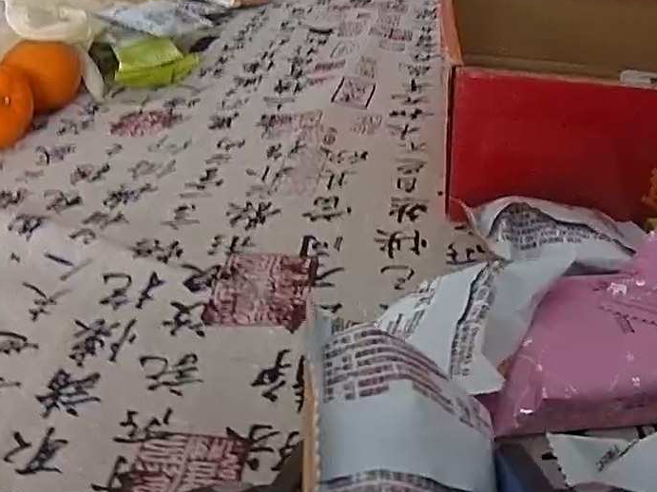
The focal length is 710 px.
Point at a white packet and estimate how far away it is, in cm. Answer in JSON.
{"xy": [401, 446], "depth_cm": 12.9}
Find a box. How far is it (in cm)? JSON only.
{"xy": [587, 95], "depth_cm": 27.0}
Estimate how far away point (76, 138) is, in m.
0.380
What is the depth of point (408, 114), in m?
0.411
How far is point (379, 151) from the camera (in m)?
0.367
